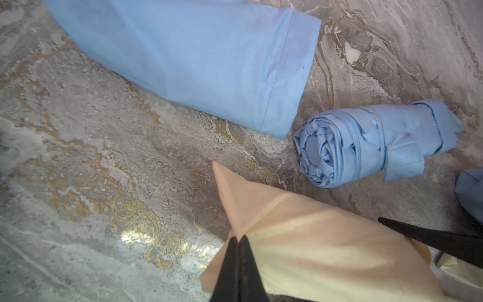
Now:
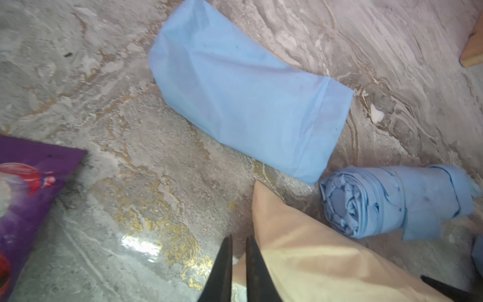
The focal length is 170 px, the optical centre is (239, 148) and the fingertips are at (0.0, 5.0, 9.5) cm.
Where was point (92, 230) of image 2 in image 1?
[23, 222]
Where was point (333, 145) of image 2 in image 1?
[301, 87]
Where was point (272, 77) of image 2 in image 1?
[221, 12]
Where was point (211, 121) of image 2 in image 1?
[152, 75]
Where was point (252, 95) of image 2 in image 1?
[198, 37]
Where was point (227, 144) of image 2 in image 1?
[179, 101]
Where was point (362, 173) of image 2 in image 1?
[335, 113]
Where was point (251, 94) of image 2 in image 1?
[196, 35]
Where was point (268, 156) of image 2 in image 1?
[228, 110]
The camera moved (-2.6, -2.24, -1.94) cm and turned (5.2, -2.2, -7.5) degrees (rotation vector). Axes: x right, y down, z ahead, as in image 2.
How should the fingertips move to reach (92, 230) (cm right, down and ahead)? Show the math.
In image 1: (23, 222)
Lens distortion: small
Without the rotation = (23, 222) rotated by (-5.2, 2.2, 7.5) degrees = (24, 208)
Shift in x = 24 - 92 = -68 px
Pixels from centre = 24 - 239 = -215 px
Depth = (focal length × move right - pixels from centre × move ahead) / shift = (170 × (-2.6) - (-215) × (-1.94)) / (-68) = (-442 - 417.1) / (-68) = -859.1 / (-68) = 12.6 cm
Right of the camera ≈ -11.0 cm
Down from the camera ≈ 5.7 cm
From the fingertips = (right, down, depth) - fingertips = (-11.0, 5.7, 12.6) - (0.0, 5.0, 9.5) = (-11.0, 0.7, 3.1) cm
Between the fingers? no
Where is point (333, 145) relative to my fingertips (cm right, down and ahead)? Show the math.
In image 1: (301, 87)
Lens distortion: small, but non-square pixels can throw off triangulation
Depth by eye ≈ 15.3 cm
Right of the camera = (x - centre x) × depth / focal length = (333 - 239) × 15.3 / 170 = 8.5 cm
Down from the camera = (y - centre y) × depth / focal length = (145 - 148) × 15.3 / 170 = -0.3 cm
From the fingertips = (right, down, depth) - fingertips = (8.5, -0.3, 15.3) - (0.0, 5.0, 9.5) = (8.5, -5.3, 5.8) cm
Between the fingers? no
